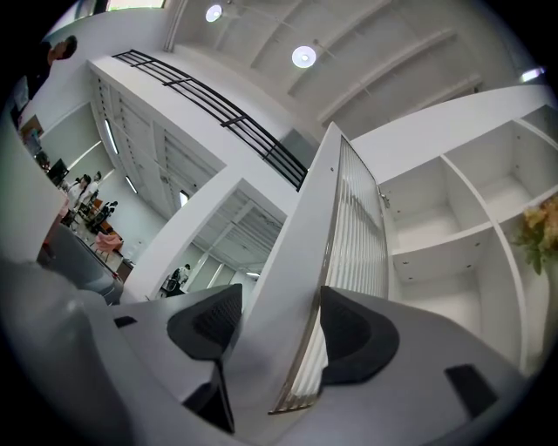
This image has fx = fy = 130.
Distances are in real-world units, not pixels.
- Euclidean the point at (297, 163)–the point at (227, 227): 2.02 m
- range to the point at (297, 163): 2.36 m
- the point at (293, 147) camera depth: 3.57 m
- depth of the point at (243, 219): 2.48 m
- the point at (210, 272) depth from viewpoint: 5.65 m
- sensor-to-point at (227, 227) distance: 2.83 m
